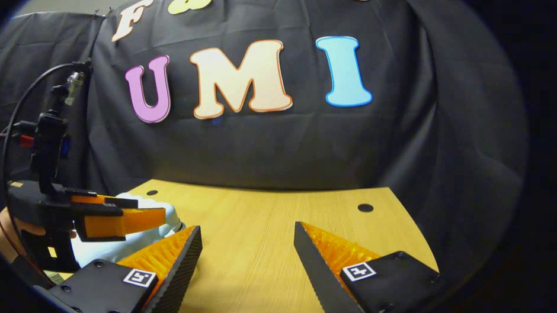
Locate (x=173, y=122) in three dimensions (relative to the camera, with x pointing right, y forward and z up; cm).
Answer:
(-45.7, 72.7, 16.7)

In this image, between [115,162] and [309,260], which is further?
[115,162]

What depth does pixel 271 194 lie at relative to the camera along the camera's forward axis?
0.775 meters

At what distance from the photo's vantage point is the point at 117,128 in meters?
0.747

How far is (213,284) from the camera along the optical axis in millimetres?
325

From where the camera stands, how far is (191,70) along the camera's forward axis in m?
0.659

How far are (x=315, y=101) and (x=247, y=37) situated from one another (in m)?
0.405

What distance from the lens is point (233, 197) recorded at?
0.740 metres

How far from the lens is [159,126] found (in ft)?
2.412

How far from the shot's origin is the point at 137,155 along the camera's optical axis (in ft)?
2.623

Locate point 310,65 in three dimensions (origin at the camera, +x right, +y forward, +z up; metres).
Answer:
(0.136, 0.649, 0.392)

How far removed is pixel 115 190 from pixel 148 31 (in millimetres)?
1135

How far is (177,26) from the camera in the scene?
0.596 m

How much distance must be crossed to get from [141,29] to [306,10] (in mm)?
855

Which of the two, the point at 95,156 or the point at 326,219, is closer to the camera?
the point at 326,219

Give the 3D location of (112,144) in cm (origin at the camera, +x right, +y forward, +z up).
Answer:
(-94.6, 78.1, 6.5)

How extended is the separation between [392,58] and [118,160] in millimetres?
1530

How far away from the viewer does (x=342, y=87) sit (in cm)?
66.3

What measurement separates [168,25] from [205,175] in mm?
873

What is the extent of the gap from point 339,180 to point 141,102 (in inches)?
39.07

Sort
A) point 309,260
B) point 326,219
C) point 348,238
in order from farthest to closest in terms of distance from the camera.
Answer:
point 326,219 > point 348,238 > point 309,260

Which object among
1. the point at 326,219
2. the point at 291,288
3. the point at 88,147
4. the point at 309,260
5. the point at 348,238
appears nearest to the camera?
the point at 309,260

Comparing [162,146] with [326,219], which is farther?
[162,146]
